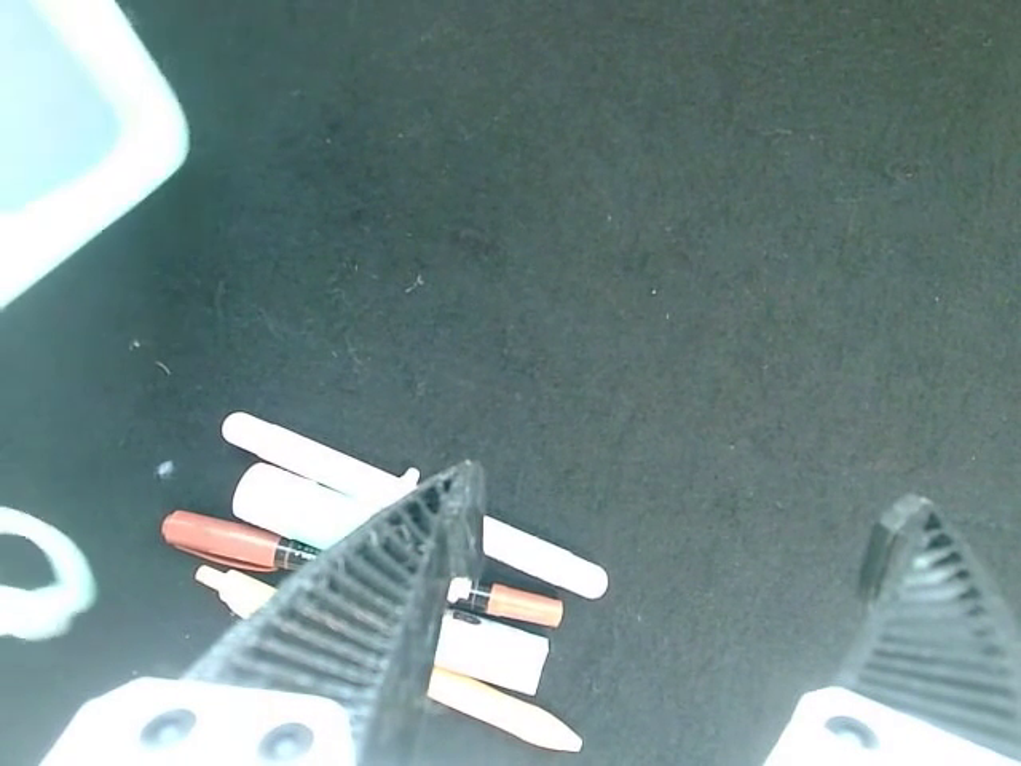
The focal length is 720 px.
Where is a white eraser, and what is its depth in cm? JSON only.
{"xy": [495, 653], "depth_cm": 24.1}
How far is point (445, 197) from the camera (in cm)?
26.2
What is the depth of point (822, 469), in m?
0.251
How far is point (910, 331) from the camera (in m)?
0.252
